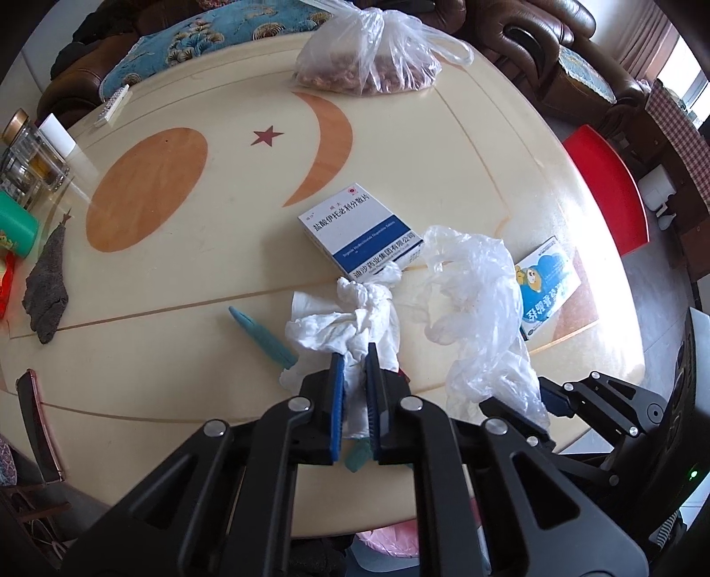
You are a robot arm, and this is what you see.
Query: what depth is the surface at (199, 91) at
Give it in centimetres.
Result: About 30.7 cm.
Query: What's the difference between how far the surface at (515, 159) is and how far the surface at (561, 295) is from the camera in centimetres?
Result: About 7.8 cm.
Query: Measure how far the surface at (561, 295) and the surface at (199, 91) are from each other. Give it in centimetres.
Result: About 56.7 cm.
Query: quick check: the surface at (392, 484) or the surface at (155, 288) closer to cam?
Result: The surface at (392, 484).
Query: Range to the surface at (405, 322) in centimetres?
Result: About 21.4 cm.
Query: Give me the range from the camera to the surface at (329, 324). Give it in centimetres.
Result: About 12.1 cm.
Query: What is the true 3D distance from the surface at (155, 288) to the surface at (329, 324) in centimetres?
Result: About 20.0 cm.
